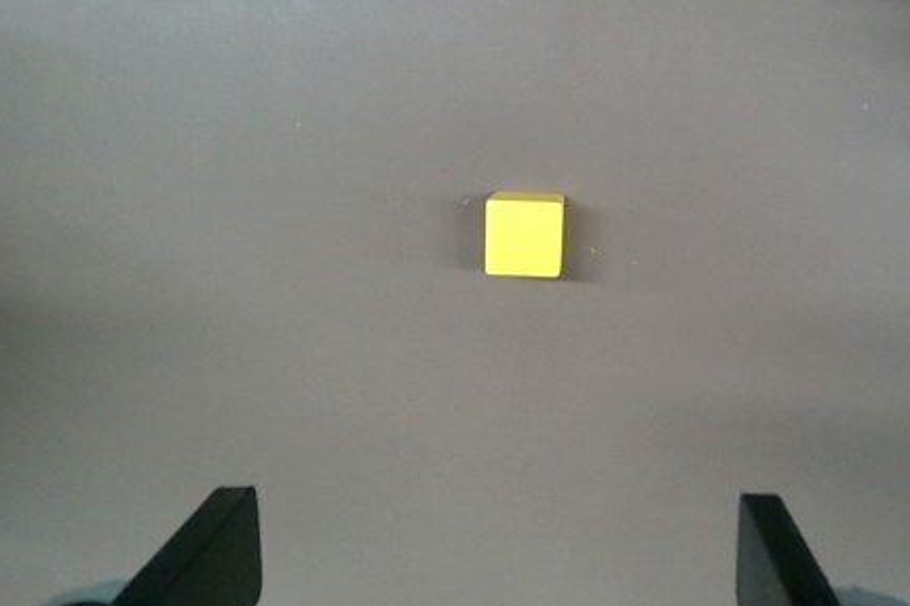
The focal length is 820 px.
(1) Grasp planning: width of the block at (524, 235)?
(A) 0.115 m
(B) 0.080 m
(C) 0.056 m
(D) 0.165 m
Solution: (C)
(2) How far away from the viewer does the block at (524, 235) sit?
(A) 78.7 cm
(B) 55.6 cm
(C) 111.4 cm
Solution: (B)
